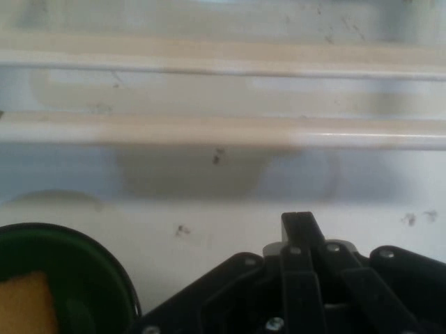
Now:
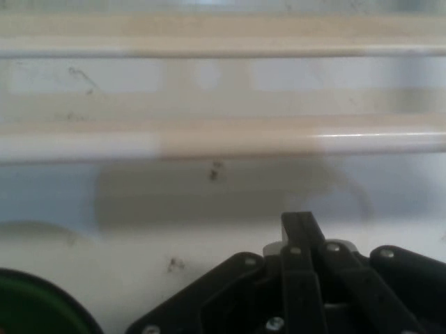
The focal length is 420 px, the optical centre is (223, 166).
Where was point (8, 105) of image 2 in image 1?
[47, 93]
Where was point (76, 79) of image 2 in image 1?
[105, 74]
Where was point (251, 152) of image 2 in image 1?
[245, 142]
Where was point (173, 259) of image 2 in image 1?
[180, 226]
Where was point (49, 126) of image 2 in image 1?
[98, 116]
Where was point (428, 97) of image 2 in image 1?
[401, 101]
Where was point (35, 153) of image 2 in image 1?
[87, 135]
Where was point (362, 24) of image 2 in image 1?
[332, 51]
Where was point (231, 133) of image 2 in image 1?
[231, 128]
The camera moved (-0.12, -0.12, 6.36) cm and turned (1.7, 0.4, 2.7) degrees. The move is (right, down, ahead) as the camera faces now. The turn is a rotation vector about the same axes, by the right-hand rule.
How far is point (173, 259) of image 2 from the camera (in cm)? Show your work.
Same point in image 1: (180, 226)
Lens distortion: small
Without the rotation = (180, 226) rotated by (-1.7, -0.4, -2.7) degrees = (180, 241)
Parallax in y = 241 - 259 = -18 px
Pixels from centre = 241 - 166 = 75 px
Depth = (focal length * move down - pixels from centre * move ahead) / parallax = (420 * (-0.12) - 75 * 6.36) / (-18) = (-50.4 - 477) / (-18) = -527.4 / (-18) = 29.3 cm
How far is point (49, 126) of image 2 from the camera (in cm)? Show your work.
Same point in image 1: (98, 116)
Lens distortion: small
Without the rotation = (98, 116) rotated by (-1.7, -0.4, -2.7) degrees = (93, 135)
Parallax in x = 93 - 49 = 44 px
Pixels from centre = 93 - 223 = -130 px
Depth = (focal length * move right - pixels from centre * move ahead) / parallax = (420 * (-0.12) - (-130) * 6.36) / 44 = (-50.4 - (-826.8)) / 44 = 776.4 / 44 = 17.6 cm
